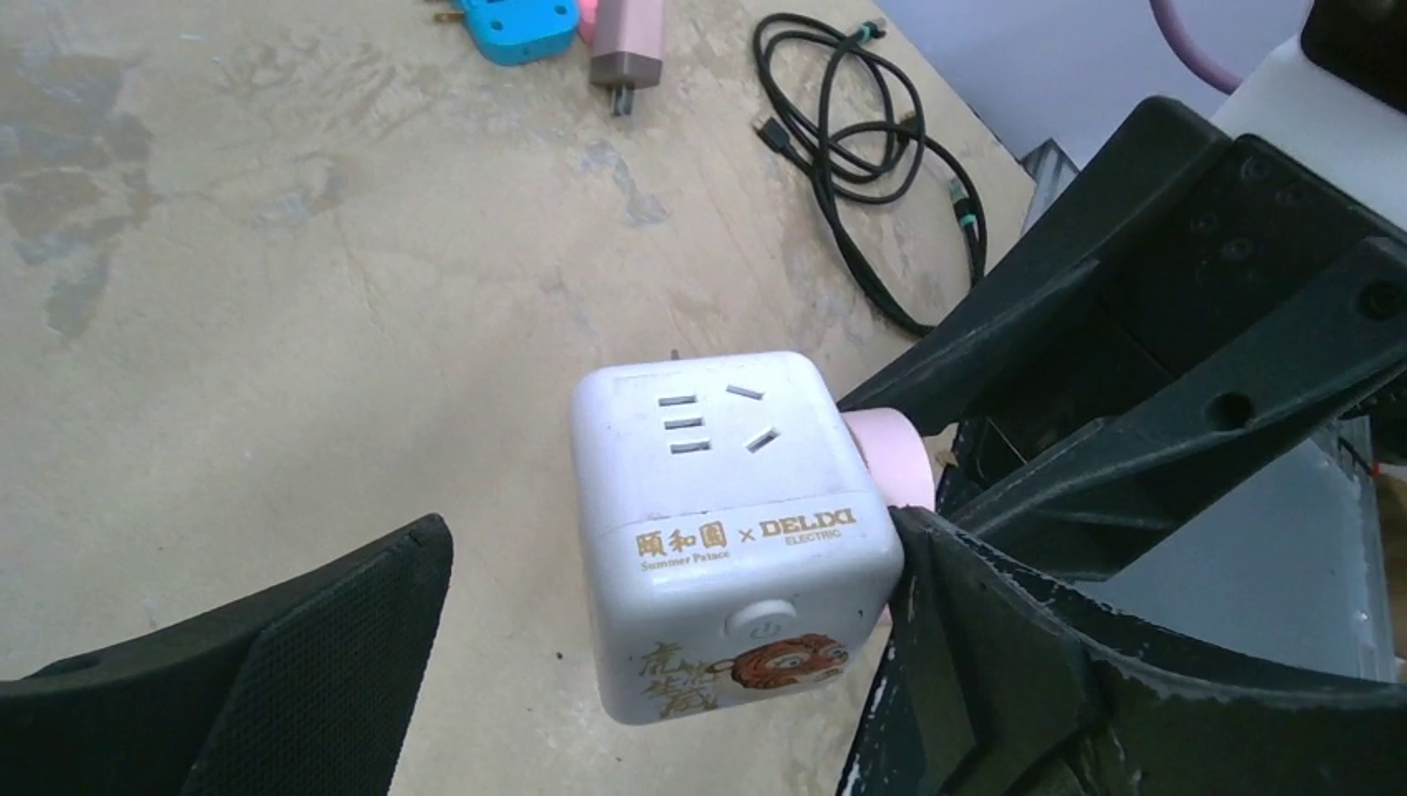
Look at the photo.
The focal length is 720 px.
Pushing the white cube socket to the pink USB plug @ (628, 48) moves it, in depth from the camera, farther
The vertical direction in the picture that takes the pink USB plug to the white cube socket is down.
